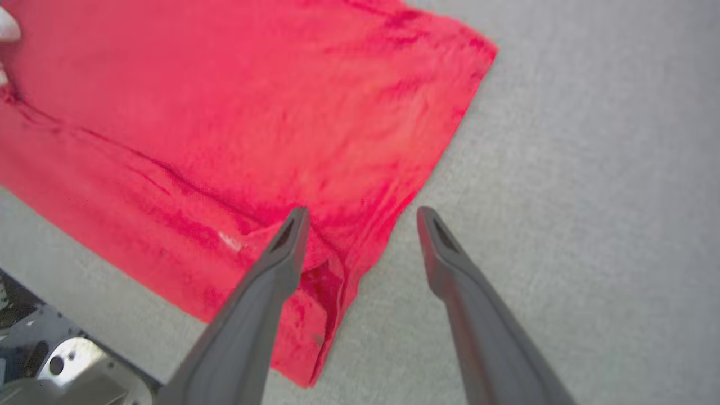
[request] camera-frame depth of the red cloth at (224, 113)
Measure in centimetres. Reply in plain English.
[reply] Looking through the camera, the red cloth at (224, 113) is about 18.3 cm away.
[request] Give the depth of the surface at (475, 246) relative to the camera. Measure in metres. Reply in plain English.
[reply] From where the picture was taken, the surface at (475, 246) is about 0.172 m away.
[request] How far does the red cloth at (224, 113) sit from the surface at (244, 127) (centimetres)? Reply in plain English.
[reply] The estimated distance from the red cloth at (224, 113) to the surface at (244, 127) is 1.8 cm.
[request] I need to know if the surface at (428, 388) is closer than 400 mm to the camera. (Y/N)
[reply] Y
